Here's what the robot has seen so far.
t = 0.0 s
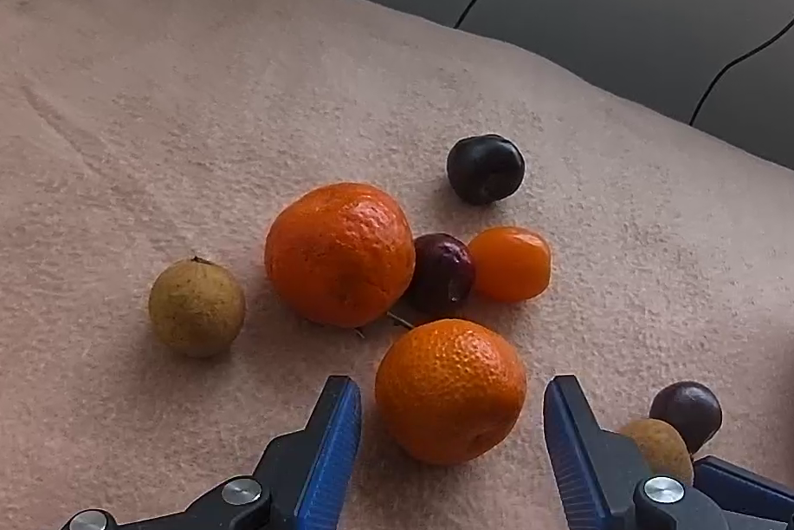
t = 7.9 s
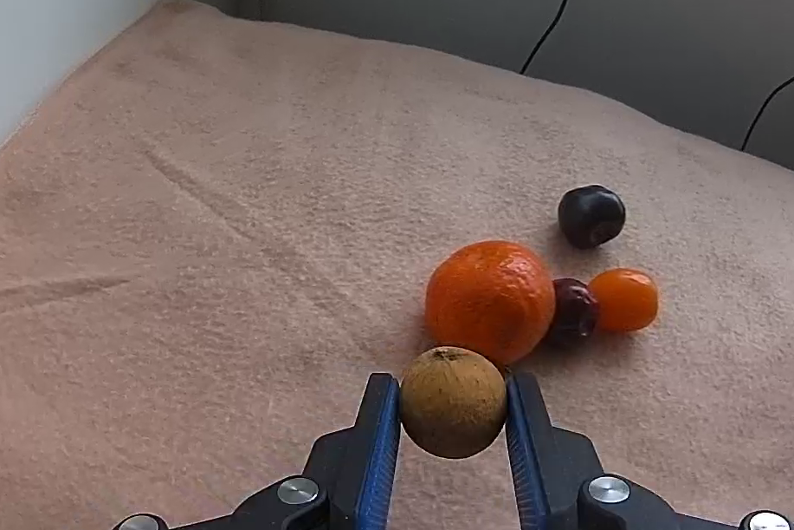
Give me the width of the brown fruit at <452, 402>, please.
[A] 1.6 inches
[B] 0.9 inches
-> B
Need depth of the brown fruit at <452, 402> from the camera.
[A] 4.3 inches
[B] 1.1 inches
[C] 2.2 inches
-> A
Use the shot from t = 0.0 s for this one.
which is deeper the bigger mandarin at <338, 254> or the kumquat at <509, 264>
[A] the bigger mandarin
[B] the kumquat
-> B
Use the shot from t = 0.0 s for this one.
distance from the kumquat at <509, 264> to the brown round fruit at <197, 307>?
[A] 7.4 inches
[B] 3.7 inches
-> B
